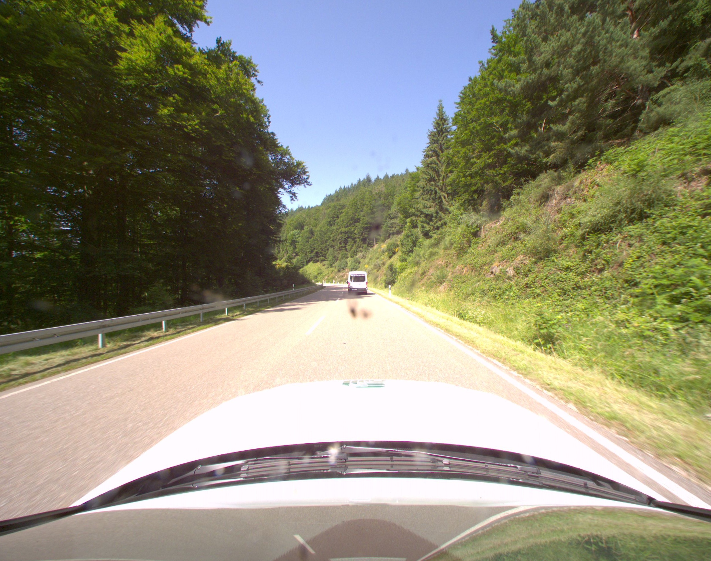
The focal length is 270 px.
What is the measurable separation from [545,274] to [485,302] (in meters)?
2.66

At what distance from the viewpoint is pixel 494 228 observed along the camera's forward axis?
22.7m

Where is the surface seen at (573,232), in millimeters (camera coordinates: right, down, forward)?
(9491, -2060, 11851)

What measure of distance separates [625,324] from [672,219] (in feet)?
16.4

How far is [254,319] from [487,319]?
9143mm

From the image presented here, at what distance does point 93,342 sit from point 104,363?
3364 mm

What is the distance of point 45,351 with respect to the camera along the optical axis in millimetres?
6589

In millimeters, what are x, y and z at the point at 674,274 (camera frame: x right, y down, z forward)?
(6759, -101, 5728)

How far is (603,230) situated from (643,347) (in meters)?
7.03

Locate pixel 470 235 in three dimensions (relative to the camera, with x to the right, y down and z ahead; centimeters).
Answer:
(995, -385, 2396)

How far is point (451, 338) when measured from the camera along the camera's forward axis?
22.8ft

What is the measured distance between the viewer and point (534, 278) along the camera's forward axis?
11.8m

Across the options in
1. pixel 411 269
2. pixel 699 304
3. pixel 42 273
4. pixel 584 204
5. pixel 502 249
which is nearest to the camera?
pixel 699 304

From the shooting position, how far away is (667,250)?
23.9 feet

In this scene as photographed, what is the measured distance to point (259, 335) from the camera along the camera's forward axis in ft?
25.7

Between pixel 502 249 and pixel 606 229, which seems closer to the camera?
pixel 606 229

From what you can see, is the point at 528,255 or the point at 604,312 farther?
the point at 528,255

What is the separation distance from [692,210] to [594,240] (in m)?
2.63

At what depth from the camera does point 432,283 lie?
2401cm

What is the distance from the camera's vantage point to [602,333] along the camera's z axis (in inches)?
222

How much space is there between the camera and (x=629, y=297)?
20.2 ft

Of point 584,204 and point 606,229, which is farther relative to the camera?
point 584,204

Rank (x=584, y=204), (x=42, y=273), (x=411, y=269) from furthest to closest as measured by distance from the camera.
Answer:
1. (x=411, y=269)
2. (x=42, y=273)
3. (x=584, y=204)
